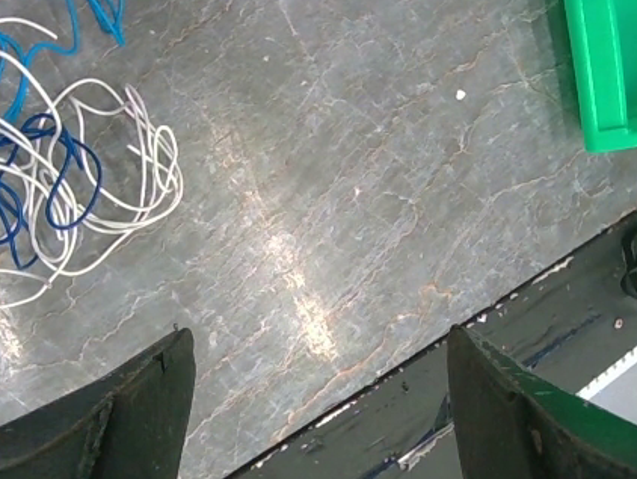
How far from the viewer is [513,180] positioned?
1.394 ft

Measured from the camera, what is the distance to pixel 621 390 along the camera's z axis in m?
0.504

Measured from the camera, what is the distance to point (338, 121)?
0.363 m

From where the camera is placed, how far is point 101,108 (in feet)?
1.013

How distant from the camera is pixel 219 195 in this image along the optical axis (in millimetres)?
340

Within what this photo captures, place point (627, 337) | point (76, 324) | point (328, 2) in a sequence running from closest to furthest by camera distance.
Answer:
point (76, 324)
point (328, 2)
point (627, 337)

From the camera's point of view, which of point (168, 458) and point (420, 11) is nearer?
point (168, 458)

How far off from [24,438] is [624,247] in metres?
0.494

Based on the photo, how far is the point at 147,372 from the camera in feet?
0.364

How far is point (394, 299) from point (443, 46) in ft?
0.553

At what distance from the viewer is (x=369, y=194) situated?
1.244ft

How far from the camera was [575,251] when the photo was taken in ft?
1.518

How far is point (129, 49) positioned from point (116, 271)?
11.7 centimetres

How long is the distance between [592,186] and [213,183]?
29.8 cm

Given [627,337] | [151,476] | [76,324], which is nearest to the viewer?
[151,476]

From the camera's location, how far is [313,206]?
36.4 cm

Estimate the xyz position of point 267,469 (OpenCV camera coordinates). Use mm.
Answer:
(-33, 149, 377)

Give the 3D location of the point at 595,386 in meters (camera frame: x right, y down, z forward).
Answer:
(0.234, 0.124, 0.489)

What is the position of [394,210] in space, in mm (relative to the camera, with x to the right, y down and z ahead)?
(50, -18, 388)

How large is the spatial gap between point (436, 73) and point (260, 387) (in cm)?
23.0

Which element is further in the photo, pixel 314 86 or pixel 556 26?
pixel 556 26

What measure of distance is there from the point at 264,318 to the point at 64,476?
289 millimetres

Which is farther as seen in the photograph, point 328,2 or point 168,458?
point 328,2
